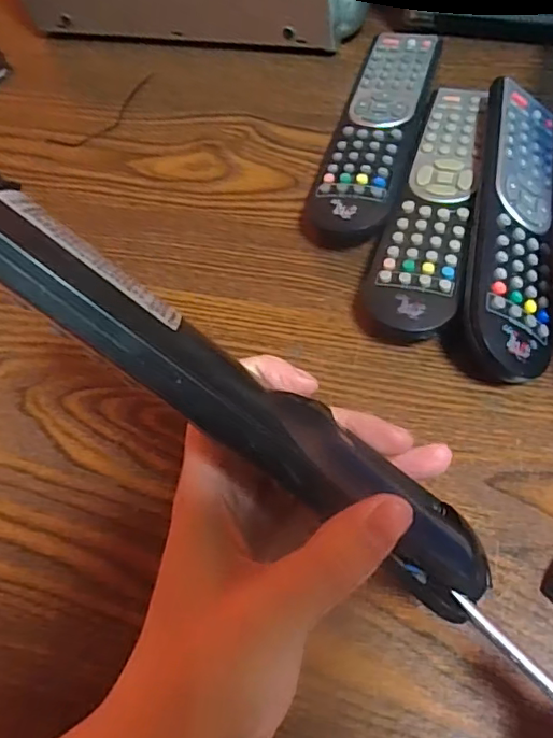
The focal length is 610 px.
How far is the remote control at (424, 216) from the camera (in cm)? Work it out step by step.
Opposite edges: (438, 89), (403, 340)
Actual size across the line of sight: about 14.5 cm
Size in pixels = sqrt((438 - 403)^2 + (340 - 89)^2) = 253 px
Distance from the camera = focal length * actual size / size in pixels = 610 * 14.5 / 253 = 35.0 cm
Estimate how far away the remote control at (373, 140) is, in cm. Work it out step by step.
Opposite edges: (415, 34), (334, 244)
Actual size across the line of sight: about 14.3 cm
Size in pixels = sqrt((415 - 334)^2 + (244 - 34)^2) = 225 px
Distance from the camera = focal length * actual size / size in pixels = 610 * 14.3 / 225 = 38.8 cm
